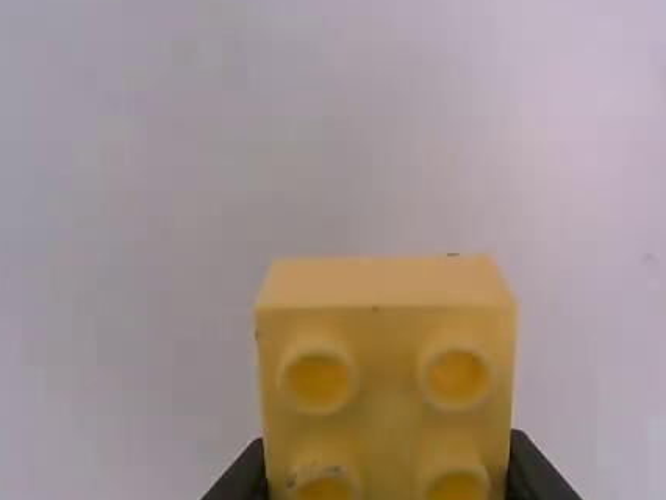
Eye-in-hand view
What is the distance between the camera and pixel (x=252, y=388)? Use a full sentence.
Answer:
Looking through the camera, pixel (x=252, y=388) is about 20.3 centimetres away.
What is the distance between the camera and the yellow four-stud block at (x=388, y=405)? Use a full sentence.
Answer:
Looking through the camera, the yellow four-stud block at (x=388, y=405) is about 8.1 centimetres away.
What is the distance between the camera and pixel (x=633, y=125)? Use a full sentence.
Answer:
Looking through the camera, pixel (x=633, y=125) is about 16.1 centimetres away.
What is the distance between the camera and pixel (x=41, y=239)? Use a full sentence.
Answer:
Looking through the camera, pixel (x=41, y=239) is about 20.0 centimetres away.
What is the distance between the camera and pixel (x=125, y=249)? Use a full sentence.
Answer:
Looking through the camera, pixel (x=125, y=249) is about 19.6 centimetres away.
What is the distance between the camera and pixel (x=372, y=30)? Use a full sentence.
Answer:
Looking through the camera, pixel (x=372, y=30) is about 16.6 centimetres away.
